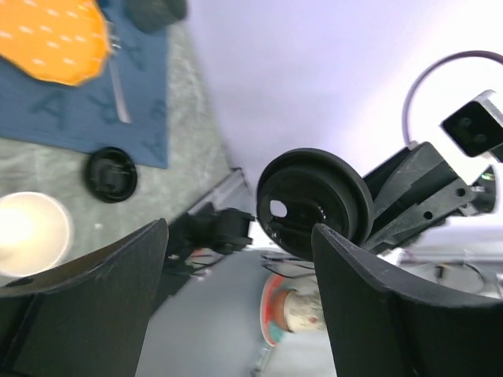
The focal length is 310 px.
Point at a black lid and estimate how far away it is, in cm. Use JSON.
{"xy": [111, 177], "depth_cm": 49.4}
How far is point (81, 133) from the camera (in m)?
0.48
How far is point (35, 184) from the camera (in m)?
0.41
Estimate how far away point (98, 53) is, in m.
0.50
